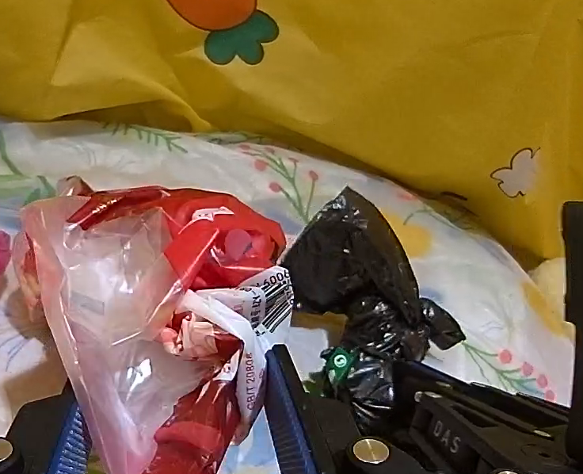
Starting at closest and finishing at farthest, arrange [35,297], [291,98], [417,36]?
[35,297] < [417,36] < [291,98]

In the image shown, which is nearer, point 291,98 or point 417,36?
point 417,36

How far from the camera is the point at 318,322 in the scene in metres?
0.30

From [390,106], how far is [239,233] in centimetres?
33.4

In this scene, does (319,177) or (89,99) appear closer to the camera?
(89,99)

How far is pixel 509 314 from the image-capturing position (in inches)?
15.90

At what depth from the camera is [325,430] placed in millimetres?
87

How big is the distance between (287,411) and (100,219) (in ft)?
0.23

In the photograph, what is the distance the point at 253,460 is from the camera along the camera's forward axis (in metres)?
0.20

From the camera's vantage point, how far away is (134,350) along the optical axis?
0.10 metres

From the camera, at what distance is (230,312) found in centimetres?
11.2

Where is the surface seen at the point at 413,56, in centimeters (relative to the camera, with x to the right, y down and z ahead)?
(11.0, -15.2, 38.9)

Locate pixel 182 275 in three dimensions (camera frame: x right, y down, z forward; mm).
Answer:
(-26, 9, 112)

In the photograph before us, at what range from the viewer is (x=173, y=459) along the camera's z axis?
104 mm

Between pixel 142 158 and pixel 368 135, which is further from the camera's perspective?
pixel 368 135

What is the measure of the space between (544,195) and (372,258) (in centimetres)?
37.2

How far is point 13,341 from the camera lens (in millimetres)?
188

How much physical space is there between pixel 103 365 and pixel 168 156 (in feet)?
0.94

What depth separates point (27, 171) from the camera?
289mm

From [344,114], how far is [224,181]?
13.6cm

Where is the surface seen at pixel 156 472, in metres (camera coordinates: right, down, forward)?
(-0.030, 0.056, 0.101)

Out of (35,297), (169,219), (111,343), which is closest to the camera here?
(111,343)

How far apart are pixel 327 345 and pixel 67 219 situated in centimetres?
19.9
